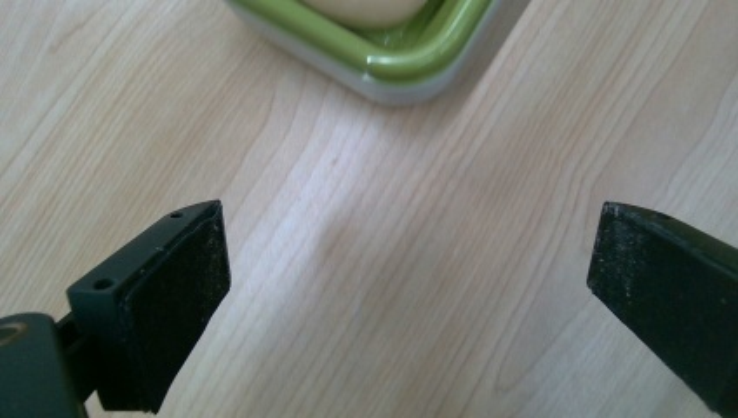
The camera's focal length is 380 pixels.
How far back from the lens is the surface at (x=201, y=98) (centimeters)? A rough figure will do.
15
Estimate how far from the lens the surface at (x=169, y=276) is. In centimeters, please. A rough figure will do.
7
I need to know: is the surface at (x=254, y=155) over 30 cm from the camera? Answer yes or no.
No.
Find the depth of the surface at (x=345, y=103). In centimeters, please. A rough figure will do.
14
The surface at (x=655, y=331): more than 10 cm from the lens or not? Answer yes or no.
No.
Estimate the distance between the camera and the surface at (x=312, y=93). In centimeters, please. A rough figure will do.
15
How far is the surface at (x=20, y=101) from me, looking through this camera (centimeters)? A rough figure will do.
16
